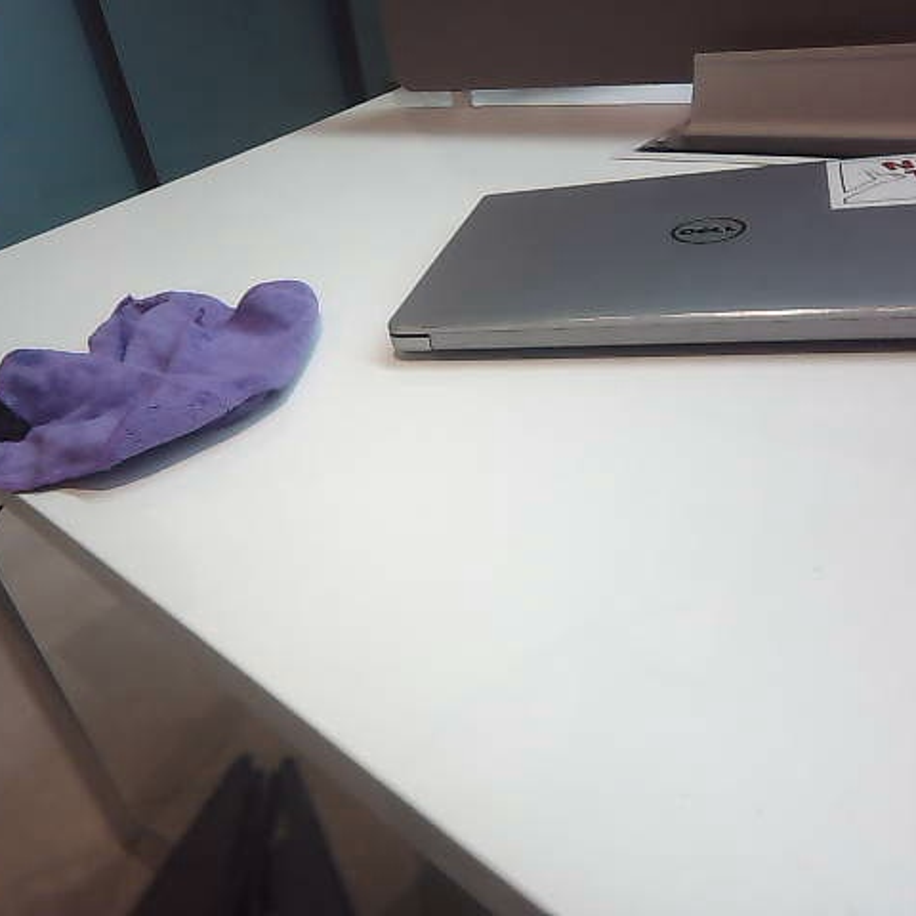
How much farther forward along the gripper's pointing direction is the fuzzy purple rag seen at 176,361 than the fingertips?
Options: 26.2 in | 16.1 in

16.1 in

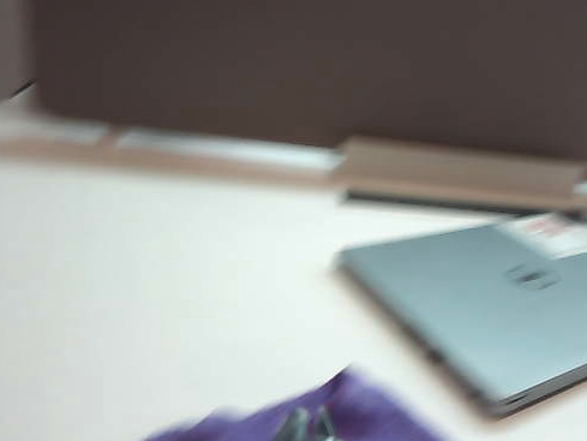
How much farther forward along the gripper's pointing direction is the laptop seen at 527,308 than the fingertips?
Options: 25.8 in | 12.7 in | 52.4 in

12.7 in

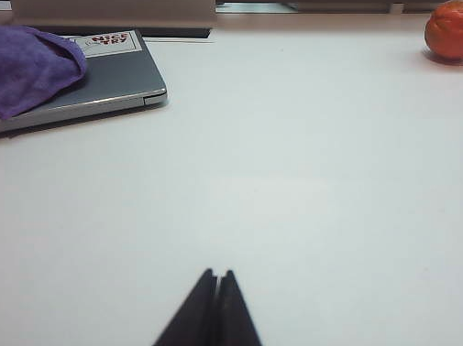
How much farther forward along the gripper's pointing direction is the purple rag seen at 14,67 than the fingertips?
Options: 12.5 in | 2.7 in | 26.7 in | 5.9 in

12.5 in

